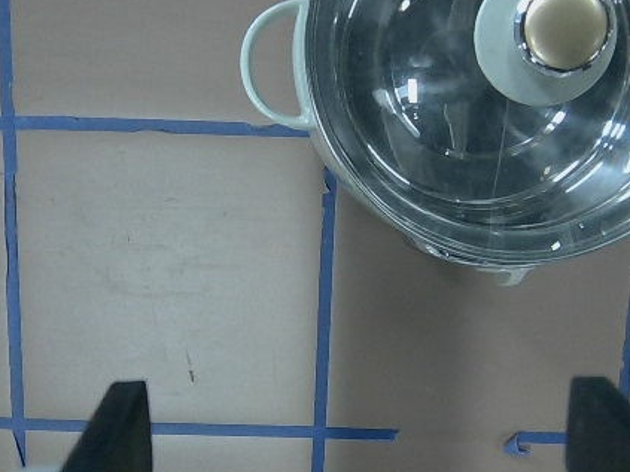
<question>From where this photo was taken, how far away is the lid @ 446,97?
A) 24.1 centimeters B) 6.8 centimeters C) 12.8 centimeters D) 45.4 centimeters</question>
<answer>D</answer>
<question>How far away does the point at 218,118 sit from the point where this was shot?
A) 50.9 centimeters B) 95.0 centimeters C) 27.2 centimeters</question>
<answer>A</answer>
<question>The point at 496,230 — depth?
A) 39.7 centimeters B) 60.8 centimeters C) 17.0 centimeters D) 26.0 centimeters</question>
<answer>A</answer>
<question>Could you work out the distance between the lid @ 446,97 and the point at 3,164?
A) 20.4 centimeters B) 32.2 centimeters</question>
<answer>B</answer>
